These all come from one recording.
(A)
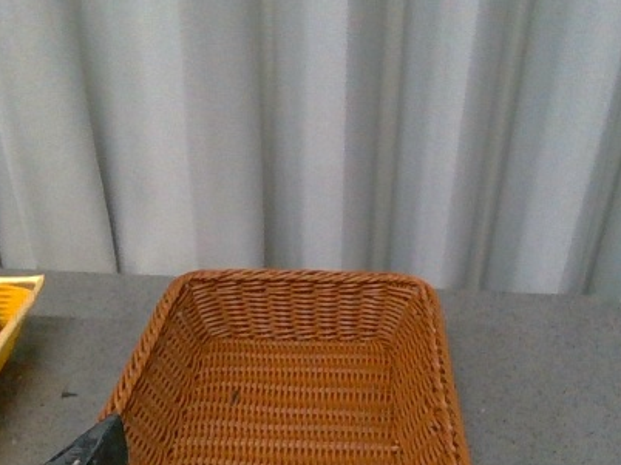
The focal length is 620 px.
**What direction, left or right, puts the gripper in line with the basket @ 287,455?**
Left.

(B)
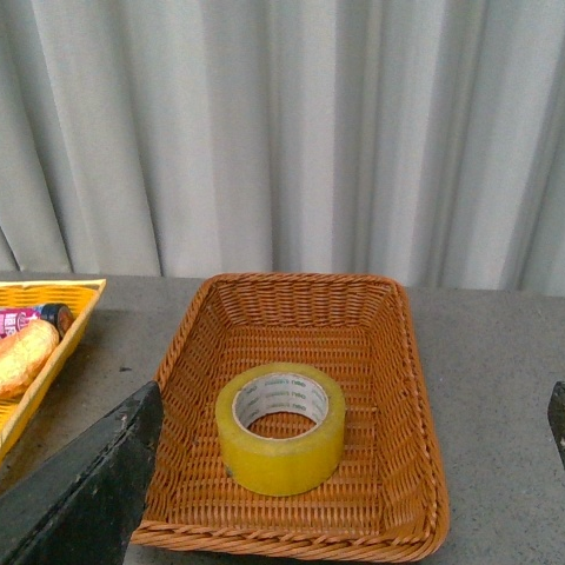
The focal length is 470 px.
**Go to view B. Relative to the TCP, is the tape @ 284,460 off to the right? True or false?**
False.

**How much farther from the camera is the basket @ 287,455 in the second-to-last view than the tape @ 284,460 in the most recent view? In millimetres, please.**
101mm.

